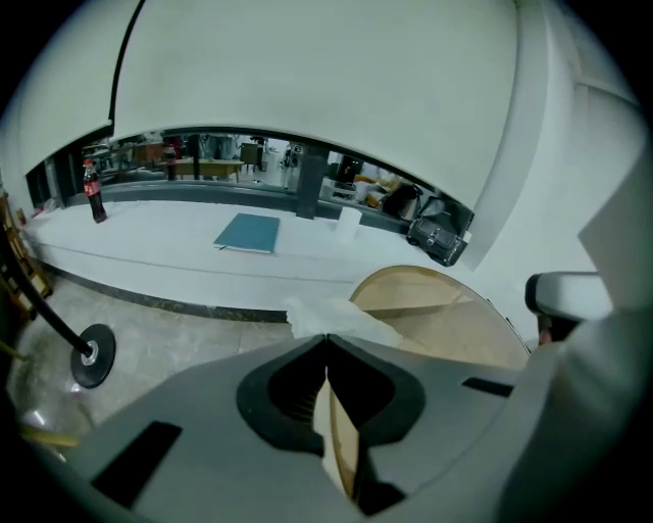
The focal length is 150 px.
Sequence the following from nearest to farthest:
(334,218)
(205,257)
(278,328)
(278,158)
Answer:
(205,257), (278,328), (334,218), (278,158)

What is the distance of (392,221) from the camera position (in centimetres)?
74.8

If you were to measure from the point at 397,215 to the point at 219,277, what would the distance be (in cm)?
93.8

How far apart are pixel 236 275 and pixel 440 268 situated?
0.804 m

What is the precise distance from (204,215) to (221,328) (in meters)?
0.435

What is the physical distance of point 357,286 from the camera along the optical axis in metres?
0.257

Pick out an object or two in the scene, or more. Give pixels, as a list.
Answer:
- cola bottle (93, 194)
- tissue (330, 315)

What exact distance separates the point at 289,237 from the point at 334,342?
40.5 cm

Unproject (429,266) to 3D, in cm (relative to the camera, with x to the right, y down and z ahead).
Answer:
(44.1, 2.0, 58.2)

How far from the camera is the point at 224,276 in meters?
0.421

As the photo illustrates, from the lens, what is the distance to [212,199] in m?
0.520

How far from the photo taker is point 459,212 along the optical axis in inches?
22.22

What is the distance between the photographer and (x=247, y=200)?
0.560 meters

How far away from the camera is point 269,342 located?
543 mm

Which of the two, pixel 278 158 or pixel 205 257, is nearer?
pixel 205 257

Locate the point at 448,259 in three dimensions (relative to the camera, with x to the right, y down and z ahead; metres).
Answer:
(0.557, -0.007, 0.588)

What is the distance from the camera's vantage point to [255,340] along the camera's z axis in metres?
0.531

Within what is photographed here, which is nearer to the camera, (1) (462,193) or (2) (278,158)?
(1) (462,193)
